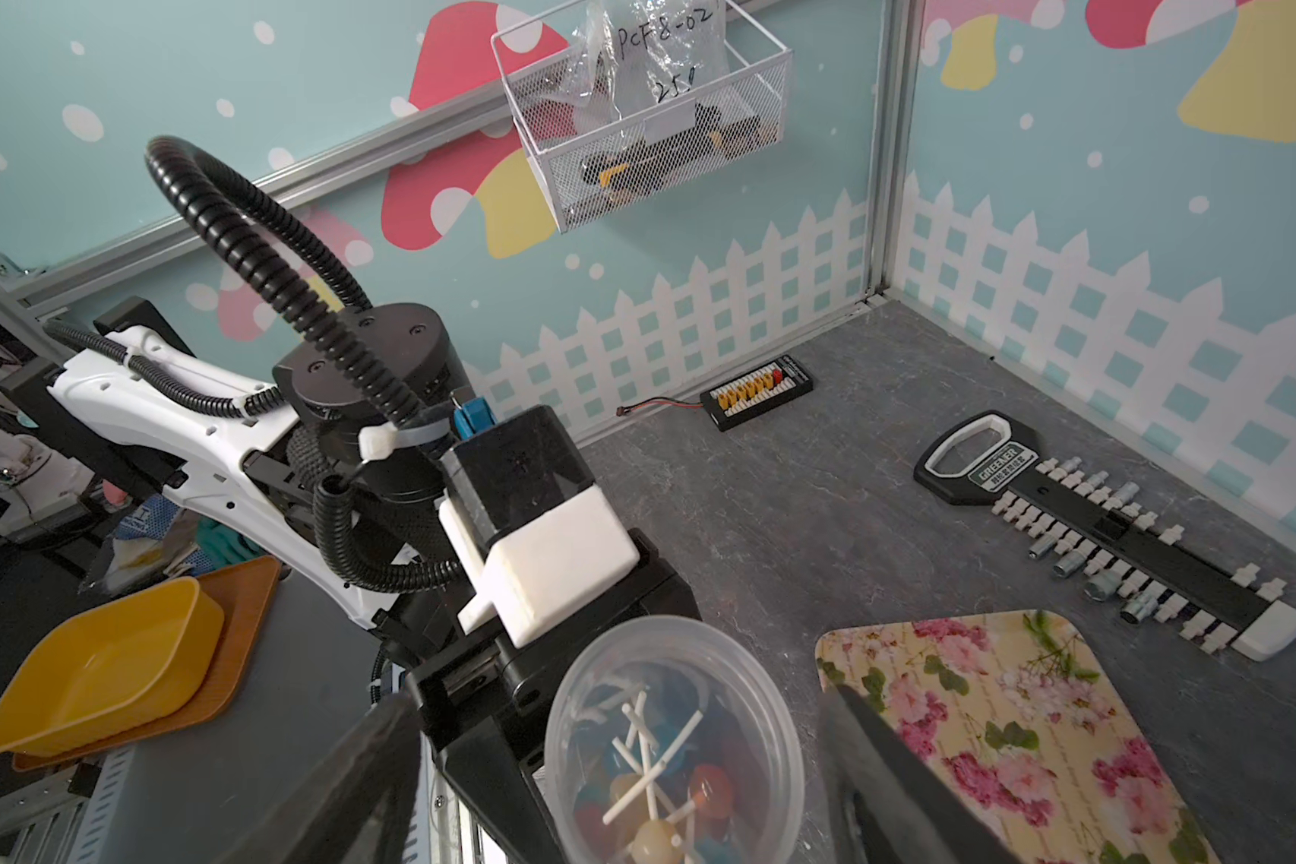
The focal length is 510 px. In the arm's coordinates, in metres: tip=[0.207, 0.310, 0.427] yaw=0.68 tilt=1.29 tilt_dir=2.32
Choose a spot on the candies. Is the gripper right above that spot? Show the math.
Candies: at (658, 800)
Where the gripper would land: (644, 779)
Offset right in the image ≈ 0.002 m
Offset up in the image ≈ -0.003 m
Image right, in the arm's axes = (cos(yaw), sin(yaw)) = (cos(0.68), sin(0.68)) = (0.778, 0.629)
Image up, in the arm's axes = (-sin(yaw), cos(yaw)) = (-0.629, 0.778)
Move = offset right × image right + offset up × image up = 0.002 × (0.778, 0.629) + (-0.003) × (-0.629, 0.778) = (0.003, -0.001) m
Target = tip + move = (0.207, 0.310) + (0.003, -0.001) = (0.210, 0.309) m
Distance to move = √(0.003² + (-0.001)²) = 0.003 m
Lined up (within 0.02 m)? 0.003 < 0.02, so yes
